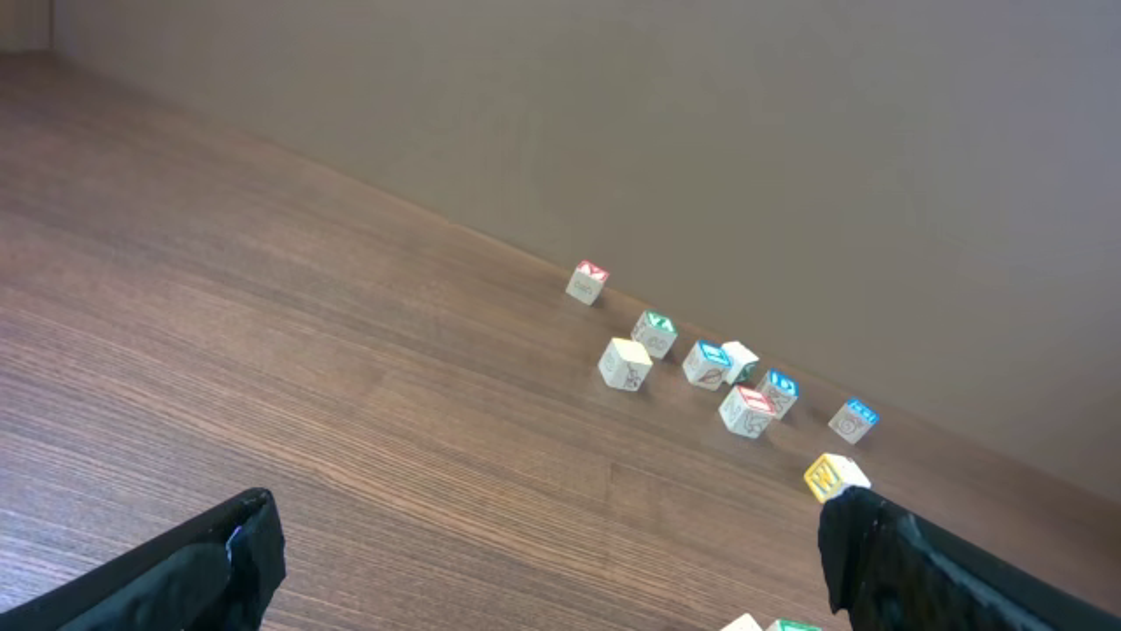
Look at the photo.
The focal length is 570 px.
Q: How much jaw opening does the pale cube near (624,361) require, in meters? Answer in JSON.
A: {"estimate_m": 0.037}
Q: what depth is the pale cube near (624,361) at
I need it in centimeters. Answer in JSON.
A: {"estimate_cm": 46.0}
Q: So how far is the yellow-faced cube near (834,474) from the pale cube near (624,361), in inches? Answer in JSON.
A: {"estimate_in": 7.4}
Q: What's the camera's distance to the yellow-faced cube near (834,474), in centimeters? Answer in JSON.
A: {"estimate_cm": 44.6}
